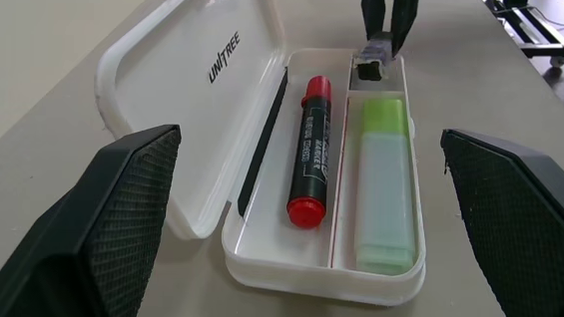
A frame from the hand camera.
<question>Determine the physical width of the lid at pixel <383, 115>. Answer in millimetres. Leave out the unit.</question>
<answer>25</answer>
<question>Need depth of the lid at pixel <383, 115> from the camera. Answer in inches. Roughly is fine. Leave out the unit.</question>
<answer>9</answer>
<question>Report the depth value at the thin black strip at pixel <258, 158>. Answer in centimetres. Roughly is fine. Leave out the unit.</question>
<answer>22</answer>
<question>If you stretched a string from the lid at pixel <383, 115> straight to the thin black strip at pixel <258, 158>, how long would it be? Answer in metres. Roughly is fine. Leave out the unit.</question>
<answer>0.08</answer>
